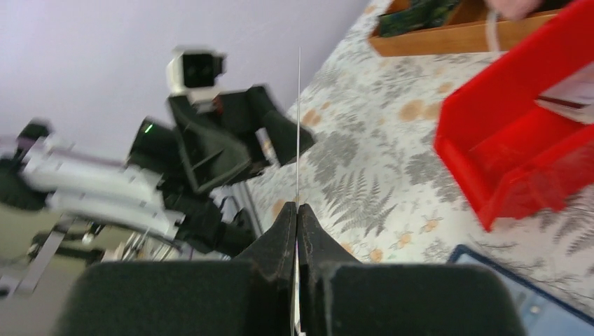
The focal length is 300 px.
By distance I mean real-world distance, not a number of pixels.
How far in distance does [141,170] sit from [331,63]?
504 mm

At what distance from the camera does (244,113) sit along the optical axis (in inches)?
13.64

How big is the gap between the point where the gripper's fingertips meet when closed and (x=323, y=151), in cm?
42.9

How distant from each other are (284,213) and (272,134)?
0.221 m

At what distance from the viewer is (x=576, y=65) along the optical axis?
0.911ft

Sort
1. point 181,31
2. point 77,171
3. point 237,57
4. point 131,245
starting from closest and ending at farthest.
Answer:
point 77,171 < point 181,31 < point 237,57 < point 131,245

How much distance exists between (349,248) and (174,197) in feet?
0.834

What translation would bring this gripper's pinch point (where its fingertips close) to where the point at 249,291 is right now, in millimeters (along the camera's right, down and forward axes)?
(-5, -5, -116)

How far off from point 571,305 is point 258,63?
2.365 ft

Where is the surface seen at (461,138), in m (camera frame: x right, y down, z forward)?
(0.176, -0.036, 0.327)

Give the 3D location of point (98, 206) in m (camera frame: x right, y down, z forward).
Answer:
(-0.309, 0.054, 0.461)

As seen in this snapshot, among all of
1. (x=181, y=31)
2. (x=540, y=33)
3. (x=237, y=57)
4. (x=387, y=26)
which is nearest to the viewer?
(x=540, y=33)

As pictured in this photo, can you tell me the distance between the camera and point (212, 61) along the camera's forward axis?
34.0cm

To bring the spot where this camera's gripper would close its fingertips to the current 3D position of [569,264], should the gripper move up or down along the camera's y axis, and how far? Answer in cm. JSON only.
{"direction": "down", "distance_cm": 5.5}

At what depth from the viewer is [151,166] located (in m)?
0.390

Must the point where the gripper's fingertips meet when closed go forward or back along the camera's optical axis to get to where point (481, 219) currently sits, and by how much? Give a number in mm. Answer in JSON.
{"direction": "forward", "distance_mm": 118}

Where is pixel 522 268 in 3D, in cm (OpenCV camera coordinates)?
(19.2, 8.4, 25.8)

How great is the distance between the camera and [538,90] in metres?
0.292

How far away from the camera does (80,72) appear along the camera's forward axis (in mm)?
658

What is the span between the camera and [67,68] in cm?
64.8

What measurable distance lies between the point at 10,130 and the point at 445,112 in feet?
2.852

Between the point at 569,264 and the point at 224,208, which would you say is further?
the point at 224,208

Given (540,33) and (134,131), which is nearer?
(540,33)

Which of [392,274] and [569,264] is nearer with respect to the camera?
[392,274]

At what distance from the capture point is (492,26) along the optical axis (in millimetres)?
344

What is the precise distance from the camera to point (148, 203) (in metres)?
0.448

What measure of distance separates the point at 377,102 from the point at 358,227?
22.6 centimetres
